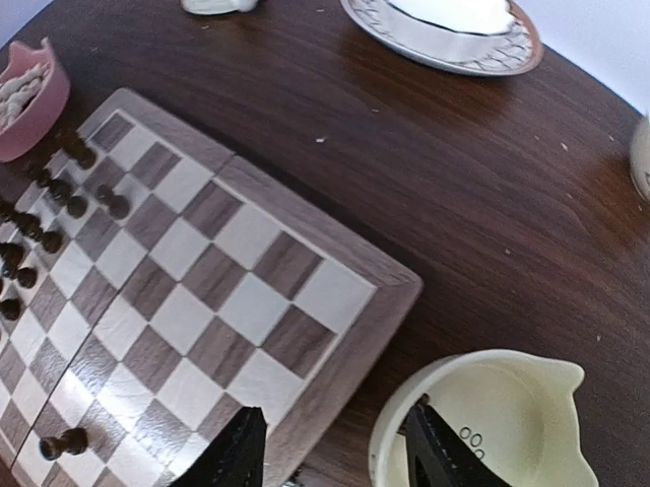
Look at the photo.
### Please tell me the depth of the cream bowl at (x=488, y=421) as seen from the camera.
about 17cm

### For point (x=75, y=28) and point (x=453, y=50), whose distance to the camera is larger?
point (x=75, y=28)

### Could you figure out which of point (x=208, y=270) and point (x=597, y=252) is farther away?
point (x=597, y=252)

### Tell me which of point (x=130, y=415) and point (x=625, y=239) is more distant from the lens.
point (x=625, y=239)

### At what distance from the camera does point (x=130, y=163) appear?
about 21cm

